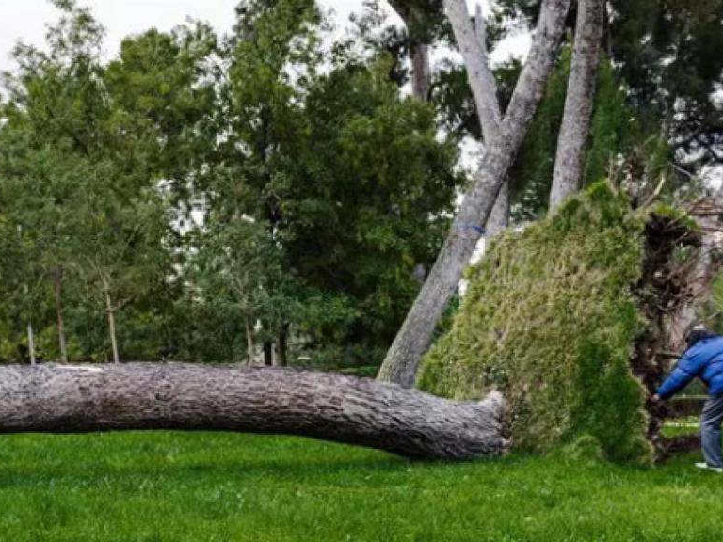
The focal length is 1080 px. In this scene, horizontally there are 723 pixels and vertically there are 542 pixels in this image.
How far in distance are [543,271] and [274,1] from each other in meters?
22.7

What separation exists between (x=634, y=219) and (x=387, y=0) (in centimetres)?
1614

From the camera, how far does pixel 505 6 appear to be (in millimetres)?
39571

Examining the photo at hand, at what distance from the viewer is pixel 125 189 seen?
3123cm

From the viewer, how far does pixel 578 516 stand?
361 inches

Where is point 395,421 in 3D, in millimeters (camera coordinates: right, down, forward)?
(408, 1784, 12787)

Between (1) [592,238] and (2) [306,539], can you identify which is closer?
(2) [306,539]

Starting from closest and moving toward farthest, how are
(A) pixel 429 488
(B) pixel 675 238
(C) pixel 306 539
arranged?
(C) pixel 306 539, (A) pixel 429 488, (B) pixel 675 238

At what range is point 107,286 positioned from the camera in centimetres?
2906

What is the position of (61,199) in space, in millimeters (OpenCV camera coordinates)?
(-8059, -1911, 28973)

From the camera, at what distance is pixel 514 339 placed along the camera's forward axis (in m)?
14.5

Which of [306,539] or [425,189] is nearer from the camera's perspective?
[306,539]

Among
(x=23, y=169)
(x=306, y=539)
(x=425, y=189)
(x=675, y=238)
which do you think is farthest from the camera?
(x=425, y=189)

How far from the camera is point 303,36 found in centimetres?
3127

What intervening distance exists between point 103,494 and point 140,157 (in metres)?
23.2

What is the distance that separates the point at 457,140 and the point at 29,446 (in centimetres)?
2639

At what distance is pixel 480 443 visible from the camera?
13470 millimetres

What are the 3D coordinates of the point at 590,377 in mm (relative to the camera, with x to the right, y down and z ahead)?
(2847, 1327, 13355)

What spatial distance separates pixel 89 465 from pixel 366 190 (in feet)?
70.4

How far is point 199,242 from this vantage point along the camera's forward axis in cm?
3033

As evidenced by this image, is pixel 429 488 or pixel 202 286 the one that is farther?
pixel 202 286

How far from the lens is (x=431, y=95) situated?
40145 mm

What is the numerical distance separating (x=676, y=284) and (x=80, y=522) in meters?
8.73
